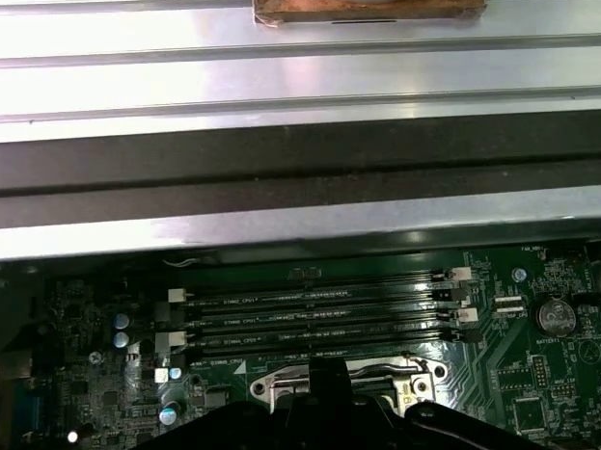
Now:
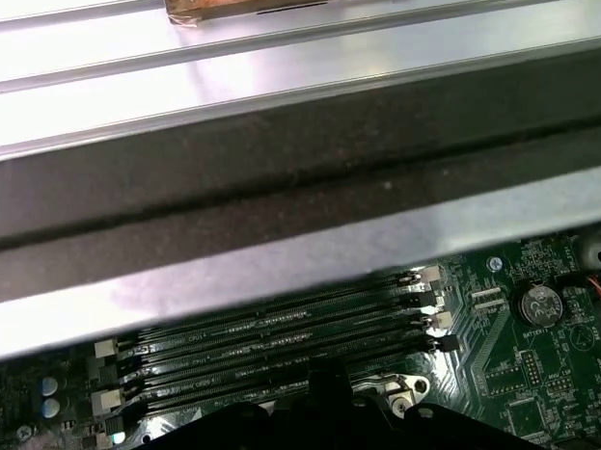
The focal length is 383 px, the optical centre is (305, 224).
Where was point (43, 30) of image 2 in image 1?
[143, 13]
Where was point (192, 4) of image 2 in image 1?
[277, 7]
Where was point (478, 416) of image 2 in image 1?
[487, 407]
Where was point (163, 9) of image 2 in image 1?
[250, 8]
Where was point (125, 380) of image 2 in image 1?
[186, 325]
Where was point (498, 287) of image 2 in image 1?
[519, 296]
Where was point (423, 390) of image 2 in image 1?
[440, 376]
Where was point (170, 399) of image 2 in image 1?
[221, 348]
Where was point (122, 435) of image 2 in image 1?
[178, 371]
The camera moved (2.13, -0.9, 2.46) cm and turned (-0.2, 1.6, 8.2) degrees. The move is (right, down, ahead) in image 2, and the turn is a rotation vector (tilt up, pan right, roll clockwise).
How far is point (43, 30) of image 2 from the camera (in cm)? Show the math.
Same point in image 1: (143, 13)
Lens distortion: small
With the camera's turn undone = (143, 13) rotated by (0.2, -1.6, -8.2) degrees = (101, 35)
Disparity in x = 101 − 43 = 58 px
Pixels from centre = 101 − 305 = -204 px
Depth = (focal length × move right − pixels from centre × move ahead) ÷ disparity = (383 × 2.13 − (-204) × 2.46) ÷ 58 = (815.79 − (-501.84)) ÷ 58 = 1317.63 ÷ 58 = 22.7 cm
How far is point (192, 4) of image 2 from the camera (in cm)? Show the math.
Same point in image 1: (277, 7)
Lens distortion: small
With the camera's turn undone = (277, 7) rotated by (0.2, -1.6, -8.2) degrees = (235, 11)
Disparity in x = 235 − 192 = 43 px
Pixels from centre = 235 − 305 = -70 px
Depth = (focal length × move right − pixels from centre × move ahead) ÷ disparity = (383 × 2.13 − (-70) × 2.46) ÷ 43 = (815.79 − (-172.2)) ÷ 43 = 987.99 ÷ 43 = 23.0 cm
